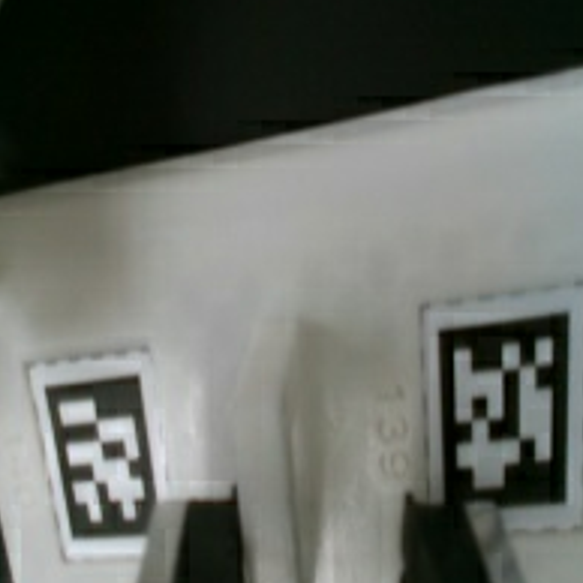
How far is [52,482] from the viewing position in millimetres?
97

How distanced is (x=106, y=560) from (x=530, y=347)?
84mm

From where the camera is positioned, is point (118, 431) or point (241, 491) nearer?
point (241, 491)

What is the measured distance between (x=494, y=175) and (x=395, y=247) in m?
0.02

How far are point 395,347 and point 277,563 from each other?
28 millimetres

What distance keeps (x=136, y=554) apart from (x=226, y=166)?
0.05 metres

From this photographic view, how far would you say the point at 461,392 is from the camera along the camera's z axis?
8.1 centimetres

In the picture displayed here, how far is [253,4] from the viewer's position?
0.08 m

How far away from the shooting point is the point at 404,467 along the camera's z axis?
0.279 ft

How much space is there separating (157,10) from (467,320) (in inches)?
2.46

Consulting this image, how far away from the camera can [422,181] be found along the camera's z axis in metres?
0.08

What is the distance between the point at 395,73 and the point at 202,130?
0.117 ft

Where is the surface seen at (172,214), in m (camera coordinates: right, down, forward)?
(-0.021, -0.008, 0.083)

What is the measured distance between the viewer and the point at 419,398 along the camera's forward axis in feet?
0.27

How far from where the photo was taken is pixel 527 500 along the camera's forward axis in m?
0.08

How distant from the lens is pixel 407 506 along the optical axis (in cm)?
8.6

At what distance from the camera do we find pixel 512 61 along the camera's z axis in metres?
0.08

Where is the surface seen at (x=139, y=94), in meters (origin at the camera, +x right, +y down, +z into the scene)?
(-0.029, -0.021, 0.090)

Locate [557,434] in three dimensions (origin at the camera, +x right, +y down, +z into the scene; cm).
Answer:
(4.5, 1.3, 8.0)
